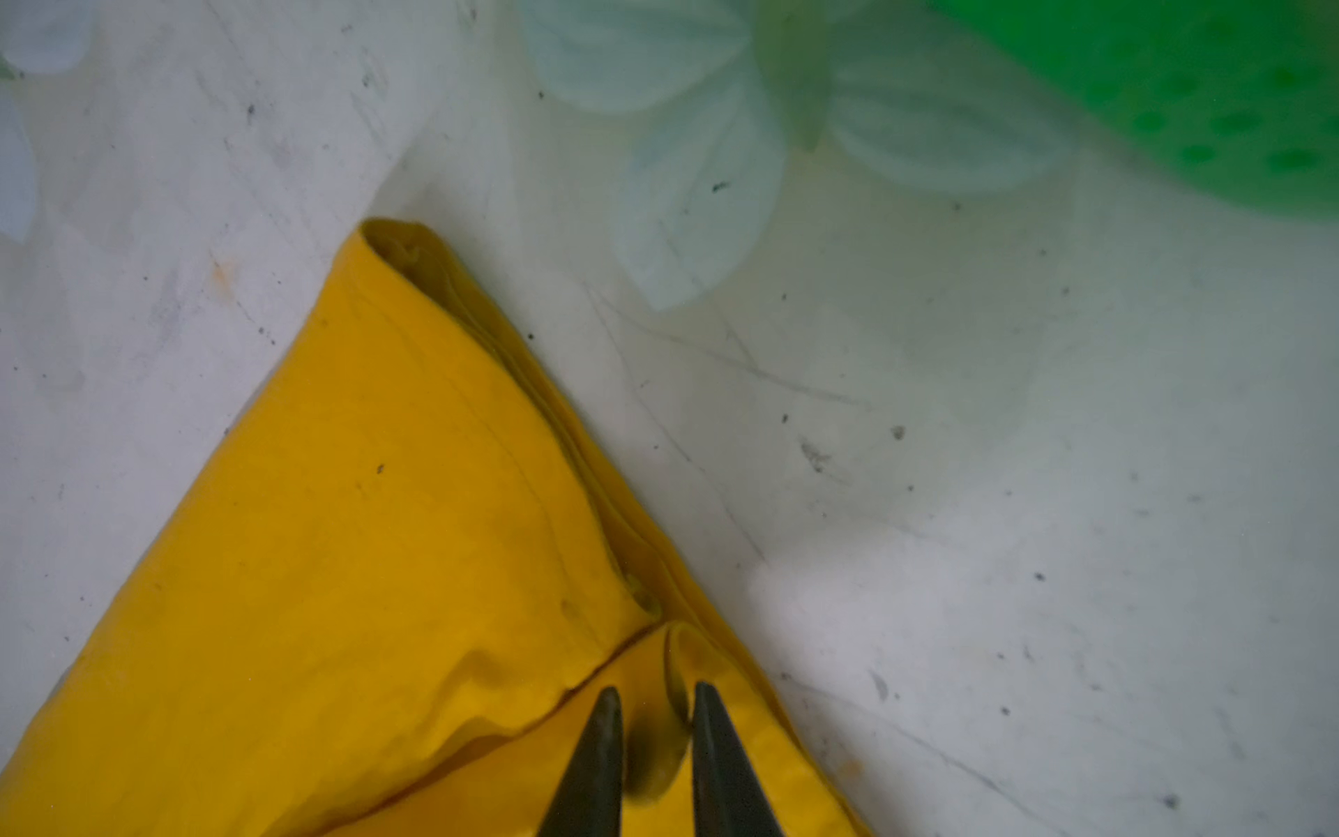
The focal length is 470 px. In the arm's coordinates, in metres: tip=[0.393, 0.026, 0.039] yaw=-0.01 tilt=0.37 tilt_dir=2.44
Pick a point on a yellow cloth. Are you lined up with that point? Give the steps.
Yellow cloth: at (369, 629)
Where the gripper would land: (664, 674)
Error right in the picture ~ -0.094 m
Error up in the picture ~ -0.013 m (as if seen from straight overhead; perspective puts the point's pixel above the landing spot)
Picture right, in the arm's axes = (cos(yaw), sin(yaw)) = (cos(-0.01), sin(-0.01)) = (1.000, -0.010)
Picture up, in the arm's axes = (-sin(yaw), cos(yaw)) = (0.010, 1.000)
Move = error right * picture right + error up * picture up = -0.094 * (1.000, -0.010) + (-0.013) * (0.010, 1.000) = (-0.094, -0.012) m
Goal = tip + move = (0.393, 0.026) + (-0.094, -0.012) = (0.299, 0.014) m
Length of the move = sqrt((-0.094)**2 + (-0.012)**2) = 0.095 m
Lined up (within 0.02 m)? 0.095 >= 0.02, so no
